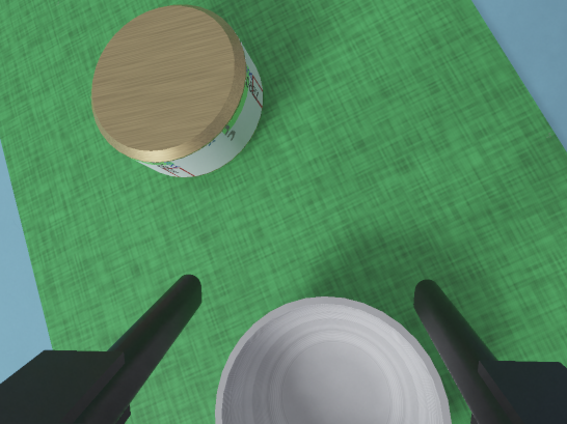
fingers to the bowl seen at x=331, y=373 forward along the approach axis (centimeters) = 2
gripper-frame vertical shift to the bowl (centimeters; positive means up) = -5
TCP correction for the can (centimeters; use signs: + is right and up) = (-6, 8)
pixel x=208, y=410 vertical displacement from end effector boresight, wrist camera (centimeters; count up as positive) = -7
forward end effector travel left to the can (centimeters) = 5
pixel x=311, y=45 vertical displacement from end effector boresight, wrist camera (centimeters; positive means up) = 11
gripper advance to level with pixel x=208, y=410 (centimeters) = 2
